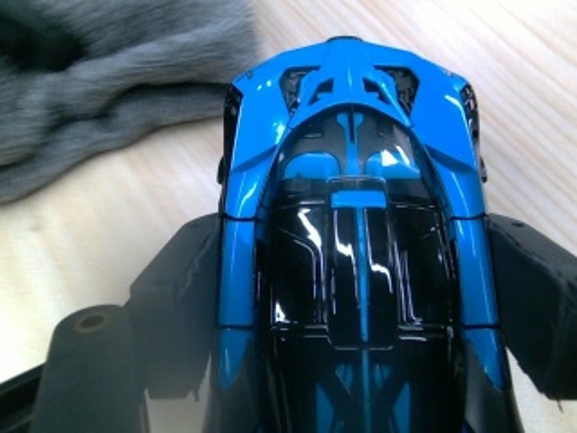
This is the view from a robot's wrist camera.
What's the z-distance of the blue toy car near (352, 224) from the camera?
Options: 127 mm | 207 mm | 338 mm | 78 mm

78 mm

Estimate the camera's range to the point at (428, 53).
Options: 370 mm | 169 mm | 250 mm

169 mm

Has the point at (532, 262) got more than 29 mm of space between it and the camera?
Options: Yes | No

Yes

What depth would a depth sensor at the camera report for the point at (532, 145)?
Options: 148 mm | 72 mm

148 mm

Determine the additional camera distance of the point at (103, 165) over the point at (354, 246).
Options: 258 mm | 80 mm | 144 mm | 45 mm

80 mm

